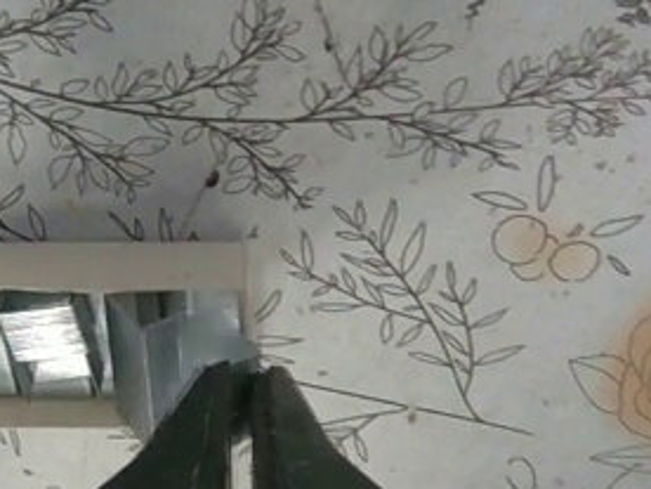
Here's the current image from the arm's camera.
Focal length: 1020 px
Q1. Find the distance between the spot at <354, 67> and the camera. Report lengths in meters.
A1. The camera is 0.15 m from the spot at <354, 67>.

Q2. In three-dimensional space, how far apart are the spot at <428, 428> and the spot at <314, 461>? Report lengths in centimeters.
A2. Around 9 cm, point to point.

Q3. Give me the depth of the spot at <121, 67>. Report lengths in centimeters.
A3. Roughly 15 cm.

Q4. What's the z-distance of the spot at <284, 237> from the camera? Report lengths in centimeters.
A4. I'd estimate 17 cm.

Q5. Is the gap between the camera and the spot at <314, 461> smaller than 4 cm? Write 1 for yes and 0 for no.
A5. 0

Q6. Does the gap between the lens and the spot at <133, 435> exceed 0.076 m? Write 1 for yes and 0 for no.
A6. 1

